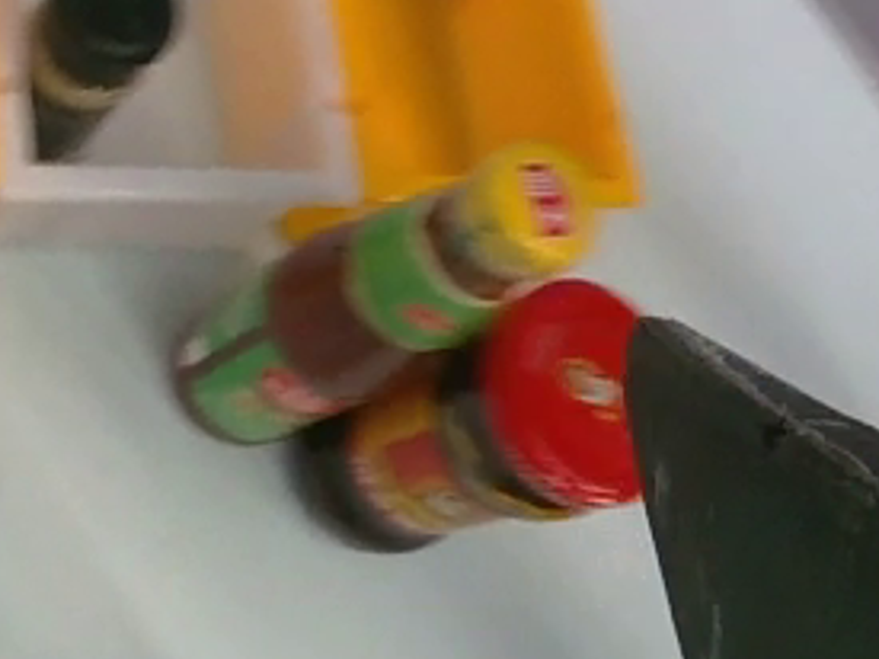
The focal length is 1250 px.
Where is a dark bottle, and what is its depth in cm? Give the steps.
Location: (103, 27)
Endpoints: (34, 26), (134, 76)
Span in pixels = sqrt((134 - 34)**2 + (76 - 26)**2) = 112 px
Real span ~ 3.2 cm
Depth = focal length * real span / span in pixels = 1250 * 3.2 / 112 = 35.7 cm
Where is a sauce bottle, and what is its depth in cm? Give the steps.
Location: (394, 289)
Endpoints: (345, 225), (422, 354)
Span in pixels = sqrt((422 - 345)**2 + (354 - 225)**2) = 150 px
Real span ~ 4.1 cm
Depth = focal length * real span / span in pixels = 1250 * 4.1 / 150 = 34.2 cm
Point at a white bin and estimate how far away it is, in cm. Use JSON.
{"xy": [231, 132], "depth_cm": 47.7}
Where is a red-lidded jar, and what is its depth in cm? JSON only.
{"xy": [506, 427], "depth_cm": 34.1}
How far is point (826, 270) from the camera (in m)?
0.61
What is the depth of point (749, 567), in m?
0.11
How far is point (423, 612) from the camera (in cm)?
45.5
